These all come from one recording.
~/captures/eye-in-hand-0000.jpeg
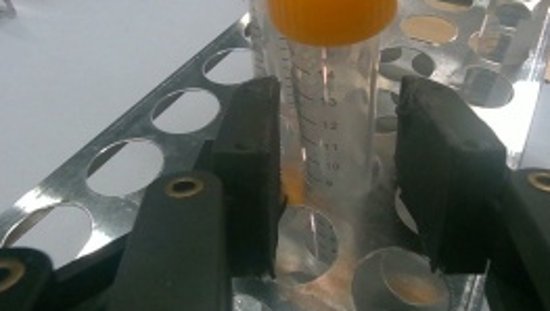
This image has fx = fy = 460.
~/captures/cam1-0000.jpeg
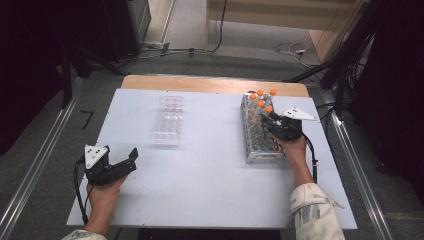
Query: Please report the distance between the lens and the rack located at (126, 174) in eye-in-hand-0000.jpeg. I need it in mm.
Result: 114 mm or so.
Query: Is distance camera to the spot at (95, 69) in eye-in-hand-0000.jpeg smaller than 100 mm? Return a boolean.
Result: false
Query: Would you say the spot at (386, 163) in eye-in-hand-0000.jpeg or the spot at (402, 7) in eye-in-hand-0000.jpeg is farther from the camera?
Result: The spot at (402, 7) in eye-in-hand-0000.jpeg sits farther back.
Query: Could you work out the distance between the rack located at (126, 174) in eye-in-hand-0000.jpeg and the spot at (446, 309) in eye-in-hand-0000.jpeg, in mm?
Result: That's roughly 78 mm.
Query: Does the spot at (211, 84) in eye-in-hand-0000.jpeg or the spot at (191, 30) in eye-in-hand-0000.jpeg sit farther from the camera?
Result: The spot at (191, 30) in eye-in-hand-0000.jpeg, it's more distant.
